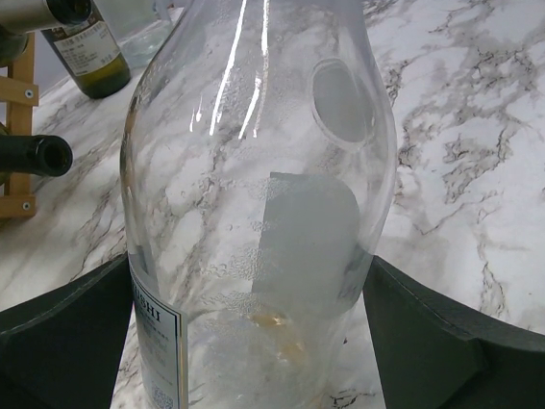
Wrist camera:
I'm trying to tell which is farther from the camera, the point at 211,354 or the point at 106,6. Answer: the point at 106,6
I'm trying to tell which is farther from the camera, the point at 531,288 or the point at 171,7. Answer: the point at 171,7
I'm trying to tell which is farther from the camera, the point at 361,392 or the point at 82,262. Answer: the point at 82,262
What's the 3D distance the point at 531,288 to the point at 82,262? Answer: 12 in
Please tell me the depth of the point at 63,249 as seen from the camera. Answer: 13 in
Not the pixel distance, the real one: how far is the point at 63,249 from the point at 106,6? Answer: 14 in
